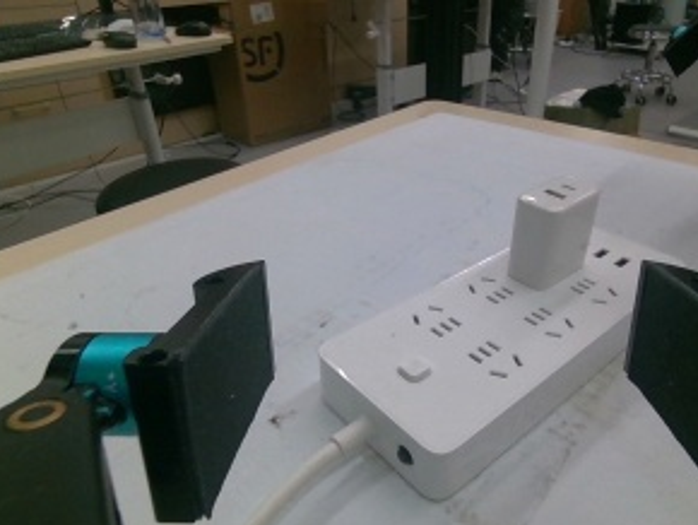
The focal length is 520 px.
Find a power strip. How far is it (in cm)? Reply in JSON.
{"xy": [465, 362], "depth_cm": 24.1}
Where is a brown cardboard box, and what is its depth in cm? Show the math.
Position in the image: (270, 78)
Opposite edges: (213, 74), (326, 66)
Apparent size = sqrt((326 - 213)**2 + (74 - 66)**2) = 113 px
True size ~ 57.4 cm
Distance = focal length * true size / apparent size = 520 * 57.4 / 113 = 264.1 cm
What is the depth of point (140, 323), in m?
0.312
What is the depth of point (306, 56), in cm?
264.8
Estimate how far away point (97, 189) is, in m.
2.123
